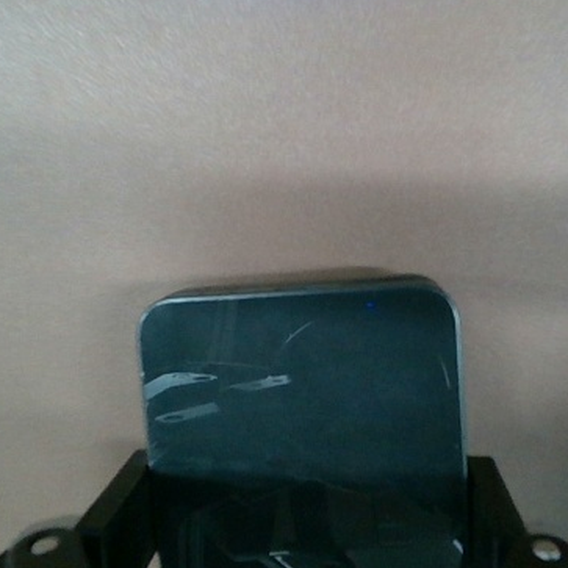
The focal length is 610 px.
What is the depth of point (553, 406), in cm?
17.0
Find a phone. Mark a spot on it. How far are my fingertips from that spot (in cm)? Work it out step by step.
Where the fingertips would meet: pixel (319, 477), depth ≈ 16.4 cm
Phone: pixel (304, 399), depth ≈ 14.1 cm
Forward = object depth − fingertip depth = 14.1 − 16.4 = -2.3 cm
Right of the fingertips ≈ -0.2 cm
Down from the fingertips ≈ -2.7 cm
Total distance = √(forward² + right² + down²) = √((-2.3)² + (-0.2)² + (-2.7)²) = 3.6 cm
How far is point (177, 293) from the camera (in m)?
0.149
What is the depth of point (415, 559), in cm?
14.1
